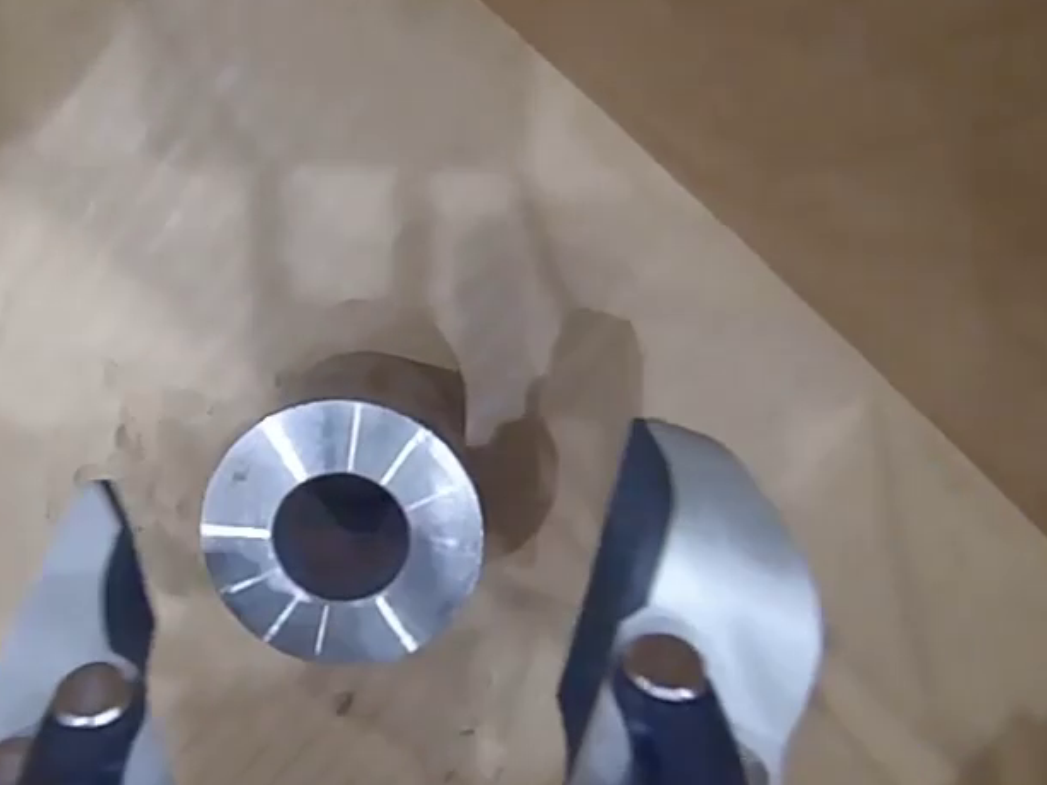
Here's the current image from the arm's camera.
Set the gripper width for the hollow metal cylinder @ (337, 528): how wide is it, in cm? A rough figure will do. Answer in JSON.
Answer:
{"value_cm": 4}
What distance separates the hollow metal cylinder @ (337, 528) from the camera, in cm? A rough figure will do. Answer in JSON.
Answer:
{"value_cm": 12}
